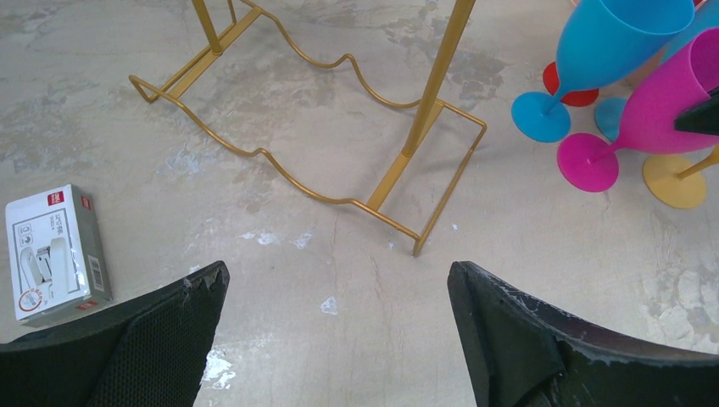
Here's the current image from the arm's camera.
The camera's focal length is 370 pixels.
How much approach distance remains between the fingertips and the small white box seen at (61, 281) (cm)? around 7.3 cm
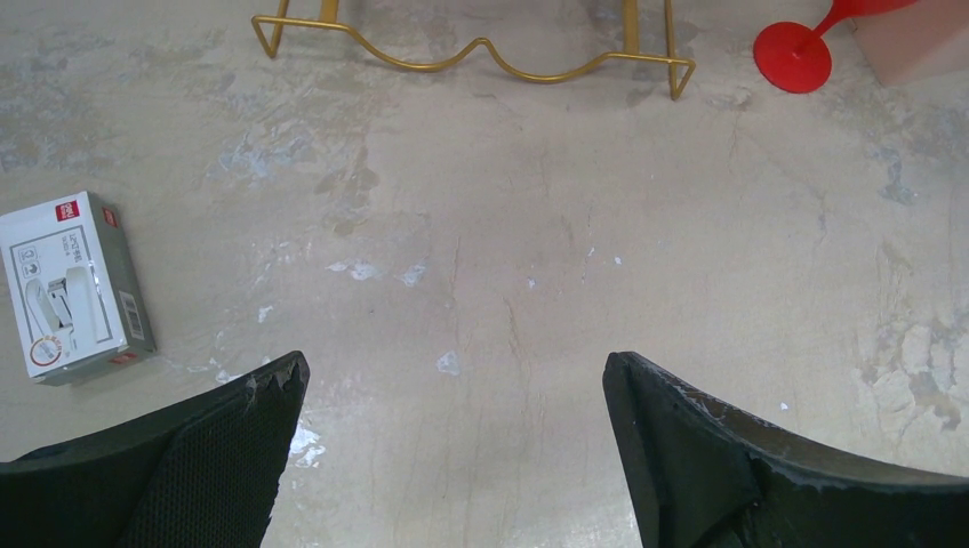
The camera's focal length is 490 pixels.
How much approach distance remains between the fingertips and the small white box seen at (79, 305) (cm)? around 10.6 cm
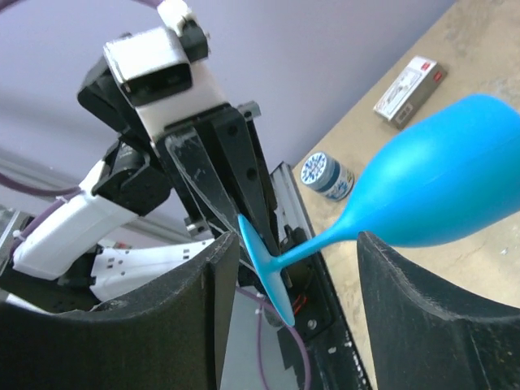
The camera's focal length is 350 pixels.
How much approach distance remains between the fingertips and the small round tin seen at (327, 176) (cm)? around 31.0 cm
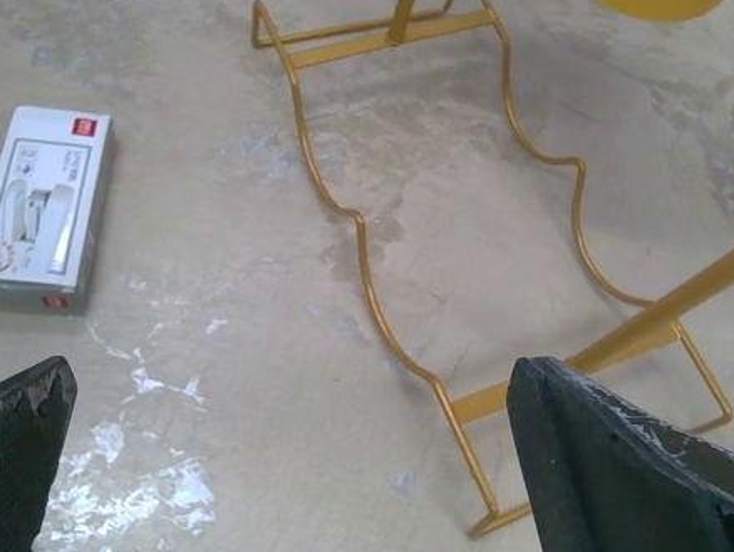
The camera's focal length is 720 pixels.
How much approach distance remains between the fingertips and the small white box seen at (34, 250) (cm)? around 16.7 cm
